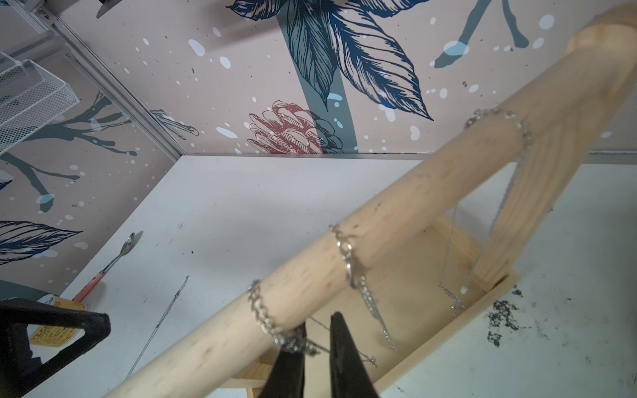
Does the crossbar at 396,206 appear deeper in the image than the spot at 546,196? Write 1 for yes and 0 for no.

0

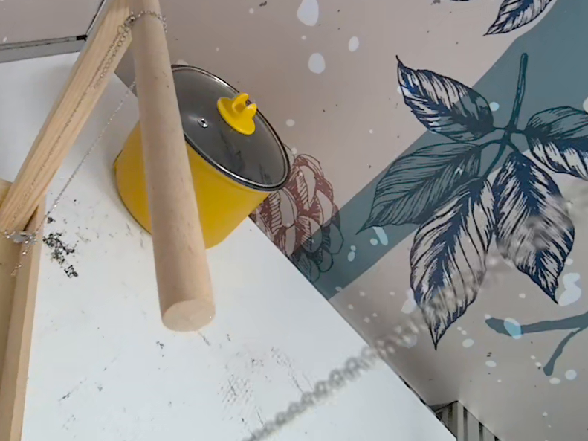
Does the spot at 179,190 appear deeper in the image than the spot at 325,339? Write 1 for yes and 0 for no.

0

